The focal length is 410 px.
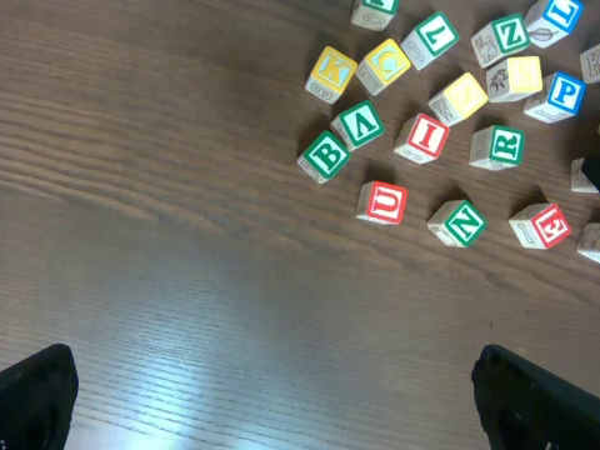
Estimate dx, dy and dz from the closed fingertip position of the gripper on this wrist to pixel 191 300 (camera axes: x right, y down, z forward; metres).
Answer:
(-0.085, 0.031, 0.247)

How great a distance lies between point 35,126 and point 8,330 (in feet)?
0.561

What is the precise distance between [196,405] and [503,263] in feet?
0.998

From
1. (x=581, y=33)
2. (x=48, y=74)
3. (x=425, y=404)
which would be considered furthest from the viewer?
(x=581, y=33)

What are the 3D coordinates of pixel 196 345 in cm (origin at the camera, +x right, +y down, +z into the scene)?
(-8.9, 10.3, 34.2)

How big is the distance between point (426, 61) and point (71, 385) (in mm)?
363

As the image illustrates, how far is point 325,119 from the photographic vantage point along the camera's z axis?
0.362 meters

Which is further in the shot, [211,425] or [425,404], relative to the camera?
[425,404]

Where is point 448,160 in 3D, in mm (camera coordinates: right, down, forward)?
(134, -59, 381)

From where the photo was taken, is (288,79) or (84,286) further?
(288,79)

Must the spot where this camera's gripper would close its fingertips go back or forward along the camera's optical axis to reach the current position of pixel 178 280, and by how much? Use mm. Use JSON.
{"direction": "forward", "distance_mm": 245}

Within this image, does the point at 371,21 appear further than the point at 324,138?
Yes

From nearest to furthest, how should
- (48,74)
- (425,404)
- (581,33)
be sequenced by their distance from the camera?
(48,74)
(425,404)
(581,33)

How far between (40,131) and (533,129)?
441mm

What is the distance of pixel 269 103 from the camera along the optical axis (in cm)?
35.5

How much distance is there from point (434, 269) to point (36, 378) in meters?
0.347

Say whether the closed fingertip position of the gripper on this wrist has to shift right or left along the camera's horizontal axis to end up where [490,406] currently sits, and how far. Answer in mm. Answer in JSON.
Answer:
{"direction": "right", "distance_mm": 50}

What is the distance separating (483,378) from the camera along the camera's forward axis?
0.096m

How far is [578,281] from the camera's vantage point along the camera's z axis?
1.314 ft

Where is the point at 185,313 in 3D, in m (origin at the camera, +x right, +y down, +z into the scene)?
(-0.098, 0.075, 0.340)

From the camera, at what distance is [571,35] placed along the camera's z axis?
40.2 centimetres

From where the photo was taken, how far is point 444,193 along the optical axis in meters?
0.380

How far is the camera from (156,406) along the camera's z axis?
0.335 m

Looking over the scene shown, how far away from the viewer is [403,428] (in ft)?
1.217

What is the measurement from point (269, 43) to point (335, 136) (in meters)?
0.101

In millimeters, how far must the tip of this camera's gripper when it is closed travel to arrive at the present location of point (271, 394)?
281

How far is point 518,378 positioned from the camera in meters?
0.083
